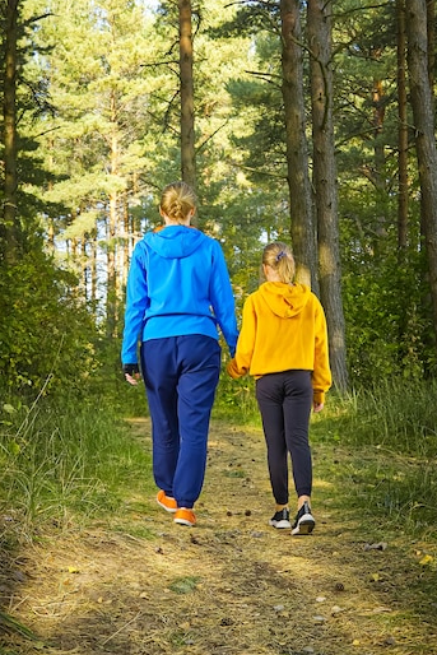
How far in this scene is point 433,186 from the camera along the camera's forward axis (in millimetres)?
9028

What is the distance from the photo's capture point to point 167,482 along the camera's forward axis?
5.60 metres

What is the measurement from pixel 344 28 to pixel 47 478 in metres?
23.0

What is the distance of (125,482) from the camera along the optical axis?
662 centimetres

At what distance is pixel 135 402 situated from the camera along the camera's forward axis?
52.3 ft

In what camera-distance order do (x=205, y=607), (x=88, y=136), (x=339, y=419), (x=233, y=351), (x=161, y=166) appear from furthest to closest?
(x=88, y=136) > (x=161, y=166) > (x=339, y=419) > (x=233, y=351) > (x=205, y=607)

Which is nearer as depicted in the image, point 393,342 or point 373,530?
point 373,530

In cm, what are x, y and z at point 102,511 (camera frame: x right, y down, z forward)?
(-73, 116, 511)

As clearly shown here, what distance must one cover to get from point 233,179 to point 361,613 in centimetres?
3701

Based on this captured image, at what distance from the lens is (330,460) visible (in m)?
8.05

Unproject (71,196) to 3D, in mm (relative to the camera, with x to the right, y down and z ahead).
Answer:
(-6179, -5509, 34231)

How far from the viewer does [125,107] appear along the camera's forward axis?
35.9 m

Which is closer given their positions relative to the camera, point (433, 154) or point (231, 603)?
point (231, 603)

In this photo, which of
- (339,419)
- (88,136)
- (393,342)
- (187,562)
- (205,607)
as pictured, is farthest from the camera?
(88,136)

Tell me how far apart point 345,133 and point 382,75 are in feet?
6.35

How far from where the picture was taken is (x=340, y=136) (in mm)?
23974

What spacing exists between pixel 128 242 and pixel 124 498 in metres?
31.6

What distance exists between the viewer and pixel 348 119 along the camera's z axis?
23.0m

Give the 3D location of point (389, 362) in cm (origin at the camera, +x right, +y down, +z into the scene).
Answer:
(270, 55, 1280)

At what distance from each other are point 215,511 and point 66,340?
453cm

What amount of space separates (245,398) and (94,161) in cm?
2731

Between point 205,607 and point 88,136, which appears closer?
point 205,607

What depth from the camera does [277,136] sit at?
21.8 meters
